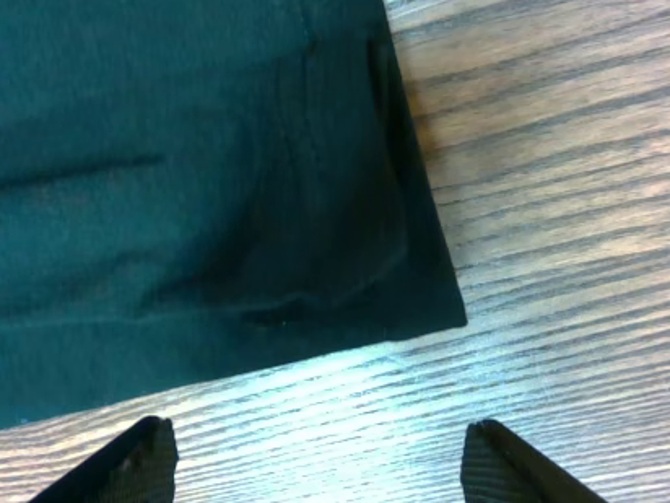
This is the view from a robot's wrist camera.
depth order point (448, 305) vs point (163, 12) - farther:
Point (448, 305).
depth reading for point (665, 443):
159 millimeters.
far object point (93, 10) vs point (457, 458):
Point (457, 458).
distance camera to point (23, 119):
131 millimeters.
point (604, 124) z distance from camera:
125 millimeters.
